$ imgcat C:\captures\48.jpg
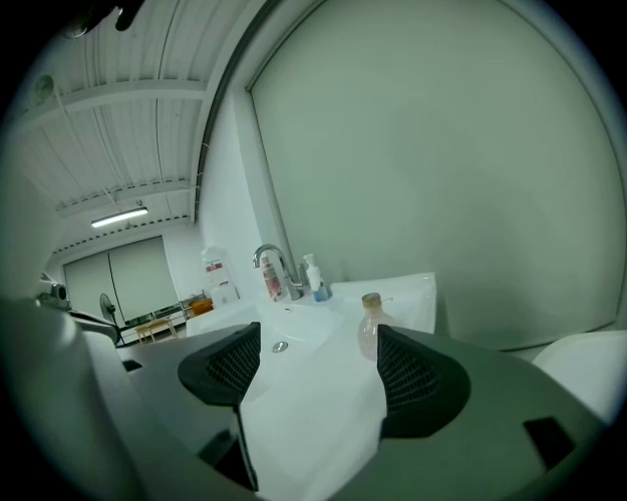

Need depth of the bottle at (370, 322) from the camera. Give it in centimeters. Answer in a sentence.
I'd say 22.2 cm.
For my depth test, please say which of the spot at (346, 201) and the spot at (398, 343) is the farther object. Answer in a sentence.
The spot at (346, 201), it's more distant.
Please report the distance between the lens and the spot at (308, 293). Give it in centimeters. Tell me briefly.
Close to 62.8 cm.
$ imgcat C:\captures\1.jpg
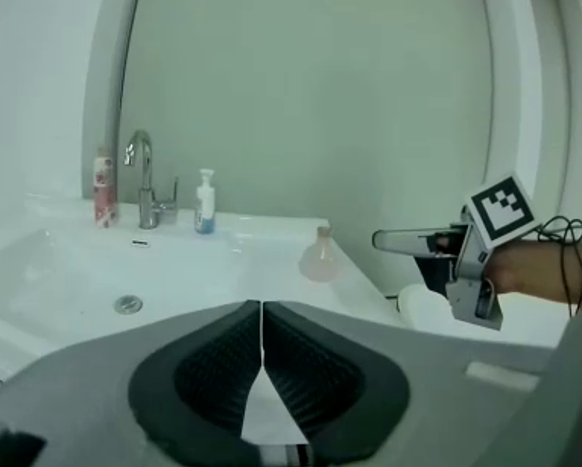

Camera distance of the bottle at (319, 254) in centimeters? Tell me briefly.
Close to 47.2 cm.
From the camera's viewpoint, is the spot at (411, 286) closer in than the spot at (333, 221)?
Yep
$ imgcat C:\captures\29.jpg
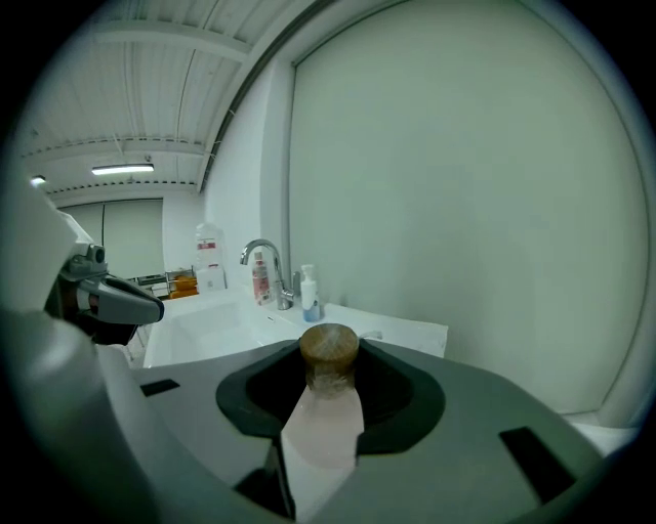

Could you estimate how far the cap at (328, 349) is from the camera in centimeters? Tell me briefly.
Somewhere near 8.3 cm.
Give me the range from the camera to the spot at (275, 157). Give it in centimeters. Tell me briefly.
75.3 cm, roughly.
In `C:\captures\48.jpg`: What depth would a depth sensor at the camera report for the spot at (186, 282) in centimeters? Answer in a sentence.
It's roughly 326.8 cm from the lens.
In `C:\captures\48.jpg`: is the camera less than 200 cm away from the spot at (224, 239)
Yep
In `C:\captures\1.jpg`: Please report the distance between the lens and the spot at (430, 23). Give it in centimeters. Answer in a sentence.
I'd say 65.6 cm.
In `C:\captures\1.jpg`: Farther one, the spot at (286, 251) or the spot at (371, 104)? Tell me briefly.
The spot at (371, 104), by depth.
